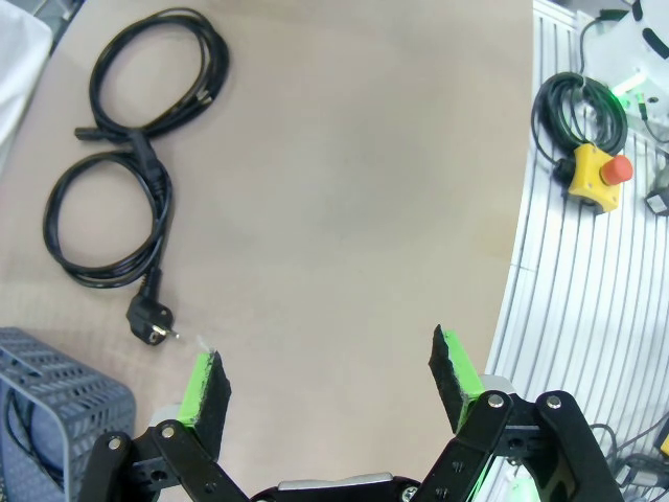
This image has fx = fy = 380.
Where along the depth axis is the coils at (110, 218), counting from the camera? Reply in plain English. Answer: By my estimate, the coils at (110, 218) are 13.1 inches from the camera.
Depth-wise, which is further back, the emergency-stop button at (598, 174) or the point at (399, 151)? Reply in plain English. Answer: Looking at the emergency-stop button at (598, 174) and the point at (399, 151), the one further back is the emergency-stop button at (598, 174).
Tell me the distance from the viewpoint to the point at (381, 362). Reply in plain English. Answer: By my estimate, the point at (381, 362) is 12.6 inches from the camera.
